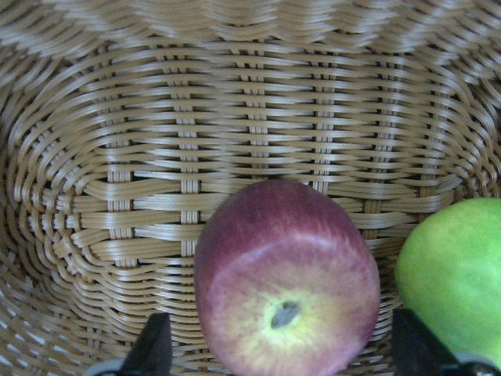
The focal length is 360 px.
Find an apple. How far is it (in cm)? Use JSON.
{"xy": [287, 277], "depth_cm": 12.5}
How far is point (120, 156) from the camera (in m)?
0.168
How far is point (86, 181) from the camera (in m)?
0.172
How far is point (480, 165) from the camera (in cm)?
19.8
